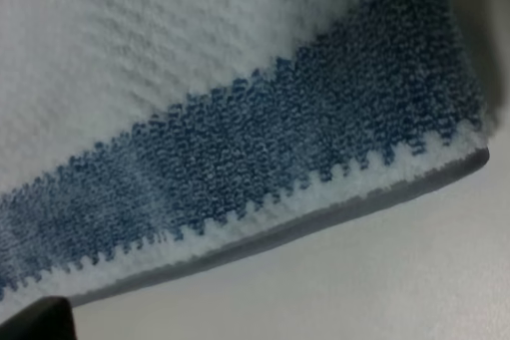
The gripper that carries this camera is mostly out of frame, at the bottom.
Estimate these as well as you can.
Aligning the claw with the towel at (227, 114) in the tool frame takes 2.9 centimetres to the left and 1.6 centimetres up.
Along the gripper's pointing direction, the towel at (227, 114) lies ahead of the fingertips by 10.6 centimetres.
